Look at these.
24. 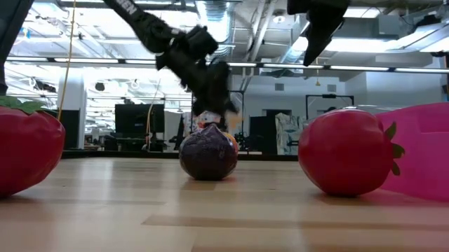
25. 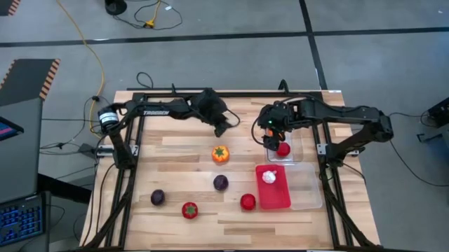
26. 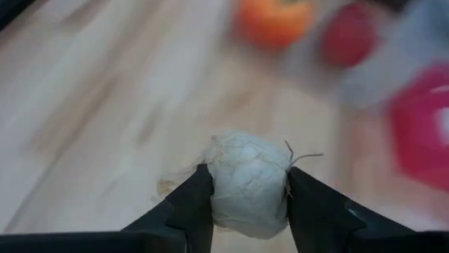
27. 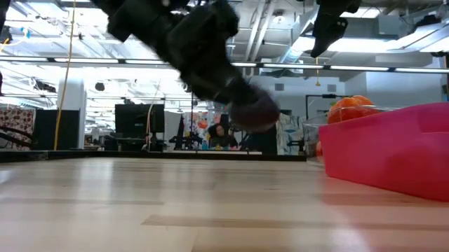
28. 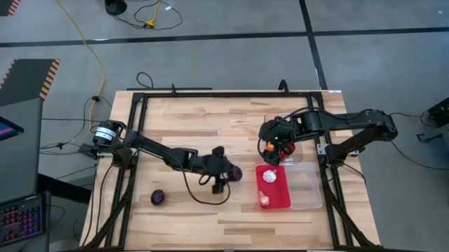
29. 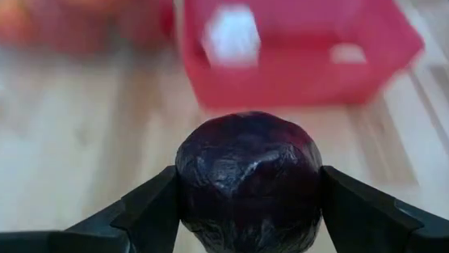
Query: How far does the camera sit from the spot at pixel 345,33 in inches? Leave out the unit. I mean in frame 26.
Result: 11.4
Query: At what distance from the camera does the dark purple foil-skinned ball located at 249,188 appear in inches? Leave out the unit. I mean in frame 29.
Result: 3.3
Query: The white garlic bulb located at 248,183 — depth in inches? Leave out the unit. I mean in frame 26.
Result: 3.7
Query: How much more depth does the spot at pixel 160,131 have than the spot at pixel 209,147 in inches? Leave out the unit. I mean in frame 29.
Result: 5.2
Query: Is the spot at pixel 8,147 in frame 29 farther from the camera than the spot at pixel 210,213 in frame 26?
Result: Yes
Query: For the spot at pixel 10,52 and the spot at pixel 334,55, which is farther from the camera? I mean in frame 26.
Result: spot at pixel 334,55
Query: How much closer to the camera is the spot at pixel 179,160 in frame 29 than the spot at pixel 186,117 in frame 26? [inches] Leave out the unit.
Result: 5.4
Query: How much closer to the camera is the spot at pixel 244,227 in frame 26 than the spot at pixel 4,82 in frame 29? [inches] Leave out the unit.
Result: 6.2
